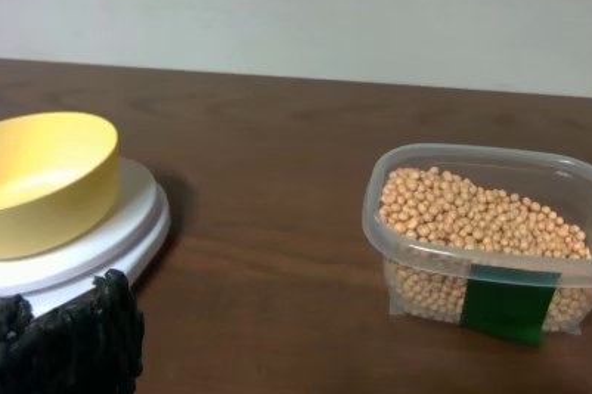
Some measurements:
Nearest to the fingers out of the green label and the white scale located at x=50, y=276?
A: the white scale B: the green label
B
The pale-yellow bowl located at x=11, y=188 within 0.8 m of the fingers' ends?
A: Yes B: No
A
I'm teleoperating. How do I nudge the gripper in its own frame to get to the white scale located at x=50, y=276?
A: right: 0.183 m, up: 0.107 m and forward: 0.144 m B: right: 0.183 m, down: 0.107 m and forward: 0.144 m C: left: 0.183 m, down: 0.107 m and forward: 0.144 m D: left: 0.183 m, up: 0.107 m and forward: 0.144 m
C
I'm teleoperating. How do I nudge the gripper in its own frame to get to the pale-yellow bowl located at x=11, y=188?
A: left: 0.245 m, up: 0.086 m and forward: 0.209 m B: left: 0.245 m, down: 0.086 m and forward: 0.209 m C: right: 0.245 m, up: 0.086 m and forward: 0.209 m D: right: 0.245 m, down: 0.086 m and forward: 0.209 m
B
